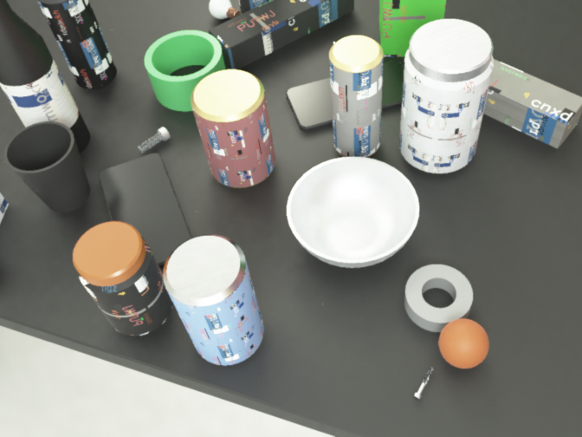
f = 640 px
- closer: the can at [215, 298] or the bulb at [223, 9]: The can
- distance from camera to the point at [404, 164]: 70.6 cm
- the ball at [463, 343] z-depth: 53.4 cm
- the point at [122, 44] farther than the point at [307, 192] by: 21.2 cm
